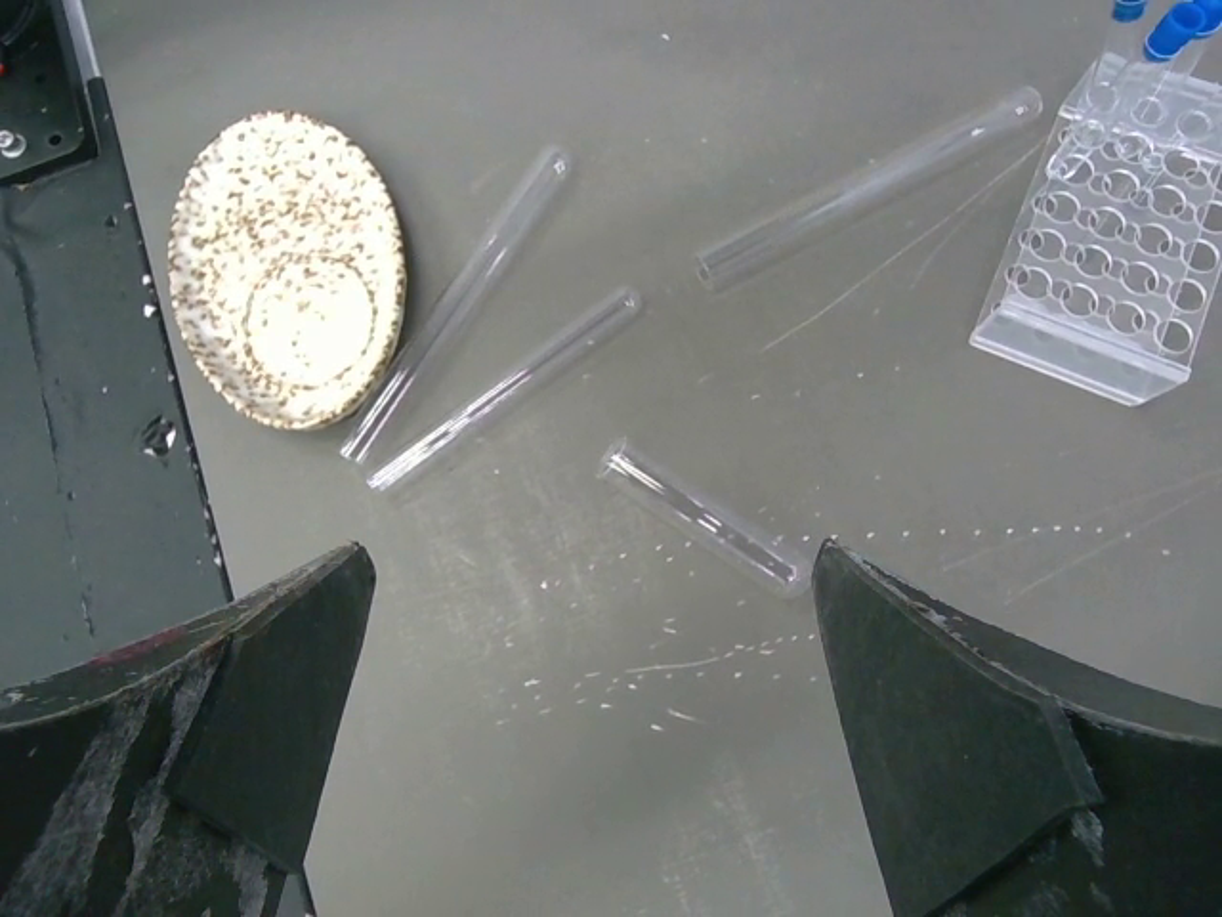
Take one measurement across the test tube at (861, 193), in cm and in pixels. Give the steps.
Real size ≈ 18.9 cm
Endpoints: (699, 278), (1041, 99)
Size in pixels = sqrt((1041 - 699)^2 + (278 - 99)^2) = 386 px
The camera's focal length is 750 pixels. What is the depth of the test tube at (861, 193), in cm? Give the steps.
Distance from the camera = focal length * real size / size in pixels = 750 * 18.9 / 386 = 36.7 cm
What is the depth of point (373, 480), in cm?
33.9
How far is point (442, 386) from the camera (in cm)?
34.7
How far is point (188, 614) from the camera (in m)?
0.330
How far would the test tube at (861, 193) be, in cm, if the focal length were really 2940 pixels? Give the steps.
Distance from the camera = focal length * real size / size in pixels = 2940 * 18.9 / 386 = 144.0 cm
